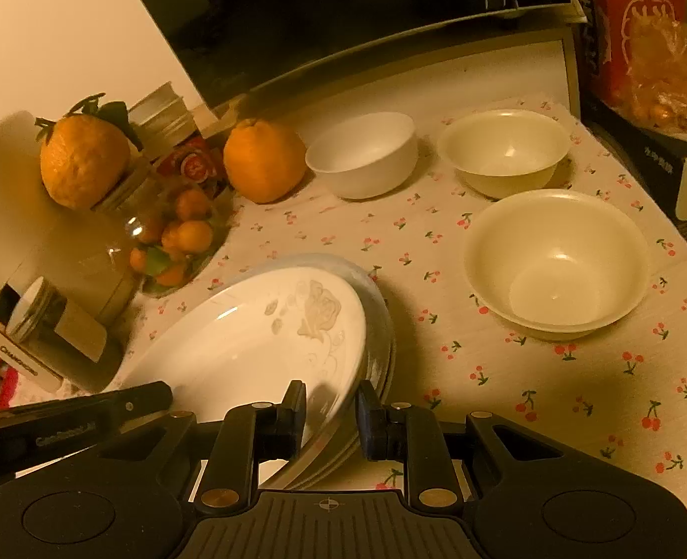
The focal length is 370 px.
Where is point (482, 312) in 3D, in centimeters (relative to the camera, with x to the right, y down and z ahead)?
(8.7, 2.0, 22.0)

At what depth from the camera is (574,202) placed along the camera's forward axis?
202 millimetres

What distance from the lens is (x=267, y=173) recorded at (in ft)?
1.209

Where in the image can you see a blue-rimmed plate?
(373, 294)

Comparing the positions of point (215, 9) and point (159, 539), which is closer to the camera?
point (159, 539)

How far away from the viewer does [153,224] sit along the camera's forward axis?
350 mm

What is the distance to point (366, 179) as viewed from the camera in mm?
312

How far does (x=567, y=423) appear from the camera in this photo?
155mm

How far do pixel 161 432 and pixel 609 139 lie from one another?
0.715 meters

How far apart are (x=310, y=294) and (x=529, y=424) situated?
132 millimetres

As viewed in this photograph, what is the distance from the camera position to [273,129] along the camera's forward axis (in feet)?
1.195

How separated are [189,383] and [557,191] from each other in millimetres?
258

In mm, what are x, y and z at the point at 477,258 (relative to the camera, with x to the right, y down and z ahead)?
(78, -13, 209)

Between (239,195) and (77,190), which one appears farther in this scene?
(239,195)

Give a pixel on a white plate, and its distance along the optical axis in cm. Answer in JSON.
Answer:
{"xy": [239, 349], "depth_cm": 20.1}

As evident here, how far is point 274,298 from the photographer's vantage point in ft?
0.643

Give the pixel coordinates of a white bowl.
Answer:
[363,154]

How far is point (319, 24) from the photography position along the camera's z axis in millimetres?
309

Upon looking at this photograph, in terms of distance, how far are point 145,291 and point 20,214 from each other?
17.3 cm

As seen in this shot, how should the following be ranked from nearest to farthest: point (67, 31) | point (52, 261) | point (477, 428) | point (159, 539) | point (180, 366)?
point (159, 539) → point (477, 428) → point (180, 366) → point (52, 261) → point (67, 31)
